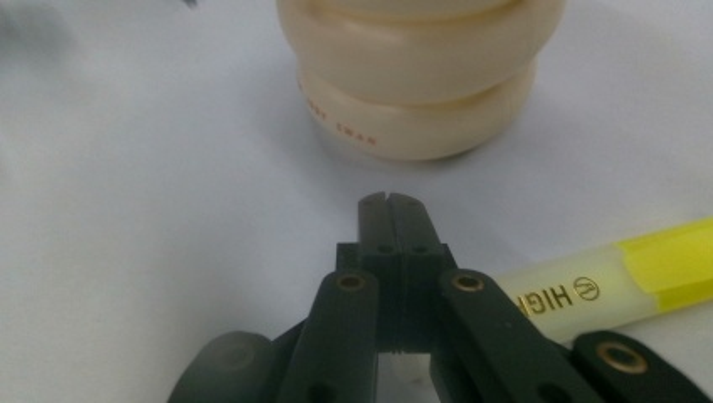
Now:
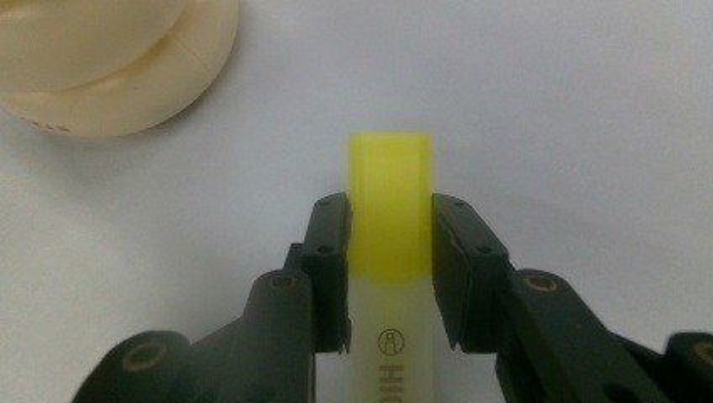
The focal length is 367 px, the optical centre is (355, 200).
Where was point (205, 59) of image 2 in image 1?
[510, 110]
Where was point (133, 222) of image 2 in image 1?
hidden
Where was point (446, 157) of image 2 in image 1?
out of view
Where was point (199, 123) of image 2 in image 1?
[469, 167]
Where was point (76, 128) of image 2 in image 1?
[382, 143]
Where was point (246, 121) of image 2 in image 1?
[518, 176]
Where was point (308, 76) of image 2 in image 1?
[584, 148]
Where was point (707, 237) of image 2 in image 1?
out of view
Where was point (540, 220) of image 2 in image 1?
out of view
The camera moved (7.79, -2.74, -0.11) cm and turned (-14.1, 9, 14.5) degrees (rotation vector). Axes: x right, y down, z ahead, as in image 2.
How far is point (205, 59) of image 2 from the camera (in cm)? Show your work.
Match in image 1: (510, 110)
Lens distortion: small
Without the rotation = (510, 110) rotated by (14.1, -9, -14.5) degrees = (419, -18)
Parallax in x = 419 − 205 = 214 px
Pixels from centre = 419 − 355 = 64 px
Depth = (focal length × move right − pixels from centre × move ahead) ÷ parallax = (367 × 7.79 − 64 × (-0.11)) ÷ 214 = (2858.93 − (-7.04)) ÷ 214 = 2865.97 ÷ 214 = 13.4 cm
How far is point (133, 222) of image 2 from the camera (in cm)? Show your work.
Match in image 1: hidden, so can't triangulate
Depth ≈ 14.0 cm
